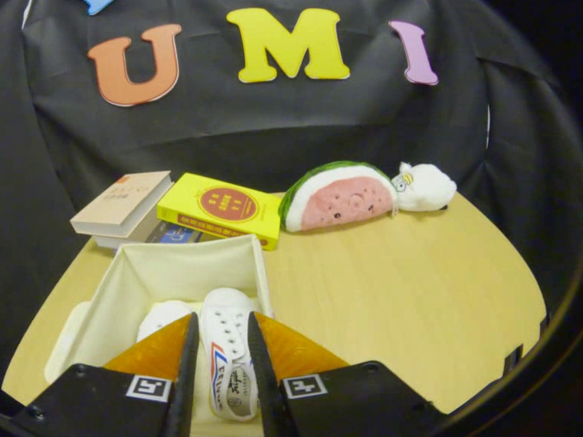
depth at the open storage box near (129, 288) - 11 inches
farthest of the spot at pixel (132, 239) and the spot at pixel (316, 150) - the spot at pixel (316, 150)
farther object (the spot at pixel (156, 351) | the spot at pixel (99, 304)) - the spot at pixel (99, 304)
